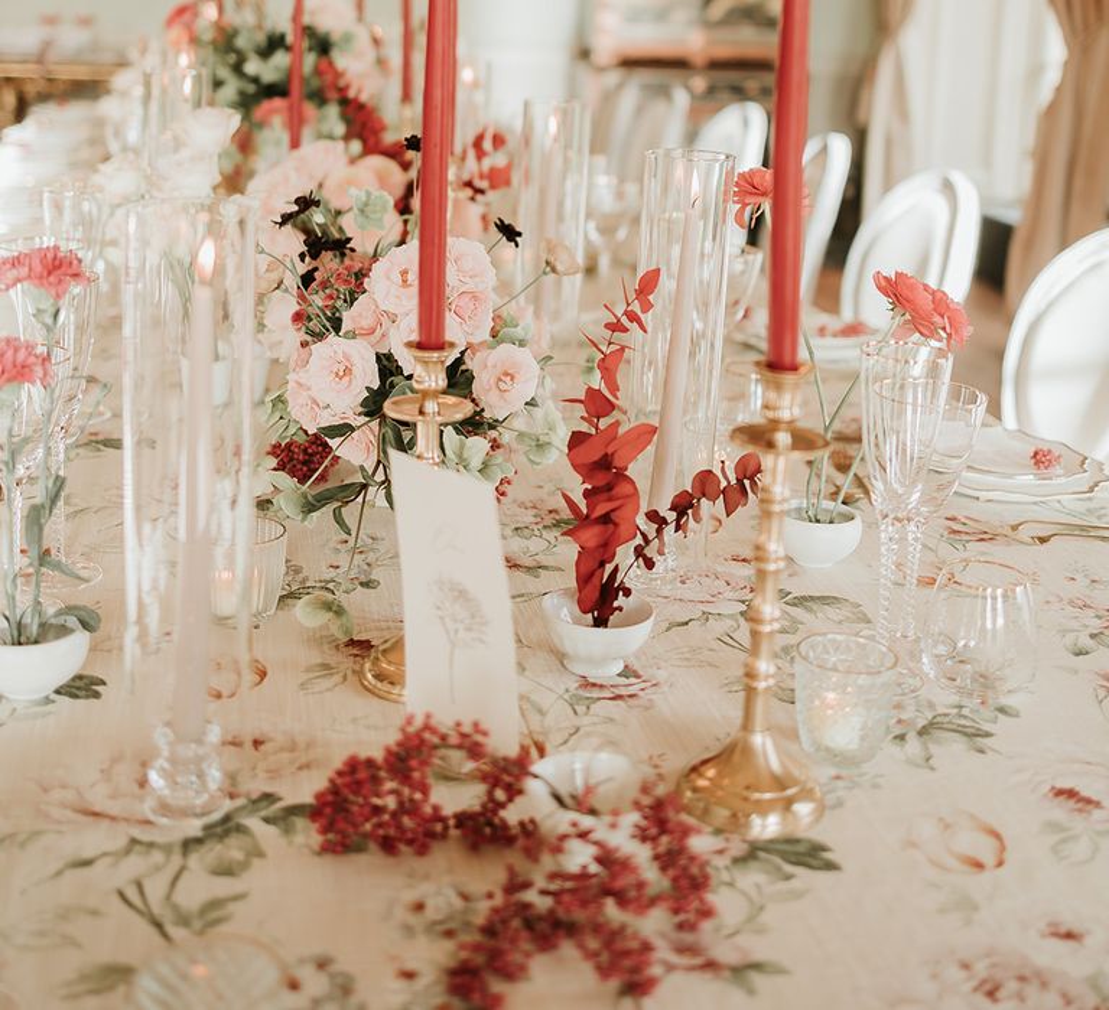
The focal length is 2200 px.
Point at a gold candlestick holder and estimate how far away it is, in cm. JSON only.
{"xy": [755, 751], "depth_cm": 122.1}
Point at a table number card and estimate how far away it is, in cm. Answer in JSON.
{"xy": [454, 599], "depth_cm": 123.4}
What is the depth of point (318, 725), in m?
1.321
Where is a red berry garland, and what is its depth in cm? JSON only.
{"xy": [523, 899], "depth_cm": 113.1}
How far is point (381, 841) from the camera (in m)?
1.168
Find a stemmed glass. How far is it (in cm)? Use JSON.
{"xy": [900, 460], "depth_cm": 149.0}
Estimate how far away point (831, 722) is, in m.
1.287
